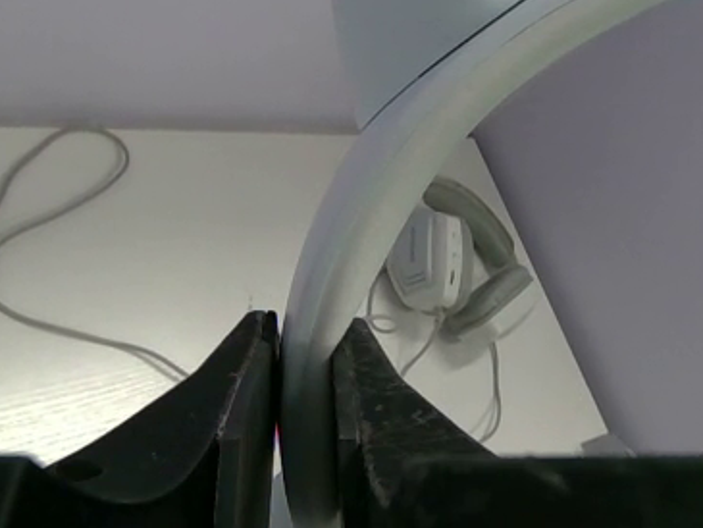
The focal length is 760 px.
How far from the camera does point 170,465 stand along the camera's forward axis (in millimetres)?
76

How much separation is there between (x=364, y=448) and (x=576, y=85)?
92.8 cm

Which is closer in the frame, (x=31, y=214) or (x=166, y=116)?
(x=31, y=214)

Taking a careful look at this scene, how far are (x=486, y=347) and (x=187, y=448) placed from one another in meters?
0.803

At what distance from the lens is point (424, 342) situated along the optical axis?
2.639 ft

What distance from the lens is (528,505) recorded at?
0.108ft

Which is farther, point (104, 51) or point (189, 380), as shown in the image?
point (104, 51)

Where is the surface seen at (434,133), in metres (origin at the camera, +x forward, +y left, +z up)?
(0.116, -0.013, 0.020)

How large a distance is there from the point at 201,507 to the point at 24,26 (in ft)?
1.787

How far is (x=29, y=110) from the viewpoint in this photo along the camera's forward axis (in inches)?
24.40

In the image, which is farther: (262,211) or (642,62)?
(642,62)

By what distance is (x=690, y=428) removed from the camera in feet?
2.882

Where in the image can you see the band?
(522, 12)

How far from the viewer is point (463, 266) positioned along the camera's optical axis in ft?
2.488

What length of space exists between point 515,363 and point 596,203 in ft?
0.744

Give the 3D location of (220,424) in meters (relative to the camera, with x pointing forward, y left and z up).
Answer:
(0.090, 0.016, -0.019)

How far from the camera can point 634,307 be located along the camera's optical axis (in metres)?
0.913

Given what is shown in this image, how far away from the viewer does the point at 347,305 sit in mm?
122
